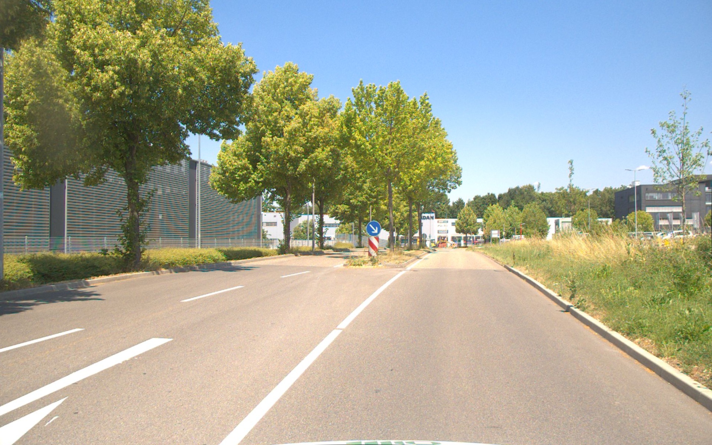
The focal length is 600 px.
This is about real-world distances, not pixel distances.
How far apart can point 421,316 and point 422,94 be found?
21.2 m

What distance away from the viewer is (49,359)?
6.25 m

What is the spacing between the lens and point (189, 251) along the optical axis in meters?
30.3

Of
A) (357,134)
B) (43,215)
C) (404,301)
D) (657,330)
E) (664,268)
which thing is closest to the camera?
(657,330)

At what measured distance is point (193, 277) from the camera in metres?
16.5

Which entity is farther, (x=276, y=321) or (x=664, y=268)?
(x=664, y=268)

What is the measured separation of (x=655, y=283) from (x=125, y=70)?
42.4ft

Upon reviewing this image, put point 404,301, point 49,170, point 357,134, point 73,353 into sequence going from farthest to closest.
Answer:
point 357,134, point 49,170, point 404,301, point 73,353

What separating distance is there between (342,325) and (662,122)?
37.7ft

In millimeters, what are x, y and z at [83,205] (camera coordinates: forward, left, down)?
(34124, 15839, -713)

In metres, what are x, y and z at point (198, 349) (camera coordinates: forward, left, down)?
(6.90, 1.88, 1.43)

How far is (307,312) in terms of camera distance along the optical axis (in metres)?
9.92

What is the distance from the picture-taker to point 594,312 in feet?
33.3

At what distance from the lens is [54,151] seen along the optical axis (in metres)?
16.4

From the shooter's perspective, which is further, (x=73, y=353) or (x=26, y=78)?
(x=26, y=78)

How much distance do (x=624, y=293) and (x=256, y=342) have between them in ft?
21.9

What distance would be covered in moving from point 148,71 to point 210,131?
170 inches

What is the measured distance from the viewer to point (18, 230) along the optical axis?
95.5 ft

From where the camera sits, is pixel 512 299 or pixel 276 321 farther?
pixel 512 299

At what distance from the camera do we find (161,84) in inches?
644

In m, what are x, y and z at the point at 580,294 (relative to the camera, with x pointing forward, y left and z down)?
(11.03, -4.04, 1.32)

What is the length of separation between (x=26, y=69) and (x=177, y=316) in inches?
365

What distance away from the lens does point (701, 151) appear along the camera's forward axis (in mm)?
15992
